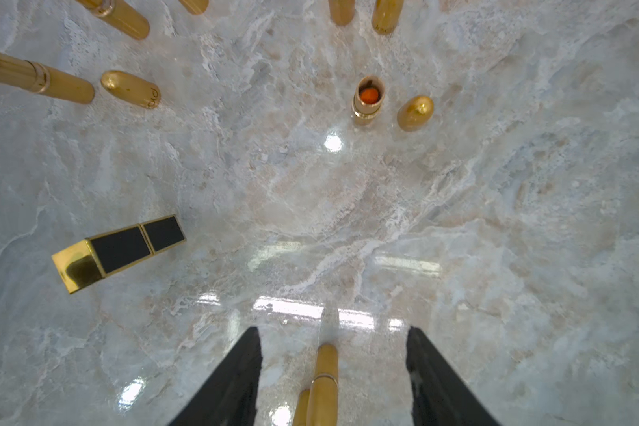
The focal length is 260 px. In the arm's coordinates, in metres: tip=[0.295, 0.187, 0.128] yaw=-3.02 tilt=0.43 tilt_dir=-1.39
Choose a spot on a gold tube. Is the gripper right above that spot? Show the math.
Gold tube: pixel (325, 379)
Where the gripper would land: (343, 252)
Gap right in the image: about -0.011 m
Gap up in the image: about -0.074 m
Image right, in the arm's axes = (cos(yaw), sin(yaw)) = (cos(-3.02), sin(-3.02)) = (-0.993, -0.121)
Image up, in the arm's axes = (-sin(yaw), cos(yaw)) = (0.121, -0.993)
Move = gap right * image right + gap up * image up = -0.011 * (-0.993, -0.121) + (-0.074) * (0.121, -0.993) = (0.002, 0.075) m
Target = tip + move = (0.295, 0.187) + (0.002, 0.075) = (0.297, 0.262) m
Length of the move = sqrt(0.002^2 + 0.075^2) = 0.075 m
Lined up (within 0.02 m)? 0.075 >= 0.02, so no
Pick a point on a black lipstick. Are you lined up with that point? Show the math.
Black lipstick: pixel (118, 250)
Where the gripper would land: (343, 252)
Gap right in the image: about -0.132 m
Gap up in the image: about 0.014 m
Image right, in the arm's axes = (cos(yaw), sin(yaw)) = (cos(-3.02), sin(-3.02)) = (-0.993, -0.121)
Image up, in the arm's axes = (-sin(yaw), cos(yaw)) = (0.121, -0.993)
Move = gap right * image right + gap up * image up = -0.132 * (-0.993, -0.121) + 0.014 * (0.121, -0.993) = (0.133, 0.002) m
Target = tip + move = (0.295, 0.187) + (0.133, 0.002) = (0.428, 0.189) m
Length of the move = sqrt(0.133^2 + 0.002^2) = 0.133 m
Lined up (within 0.02 m)? 0.133 >= 0.02, so no
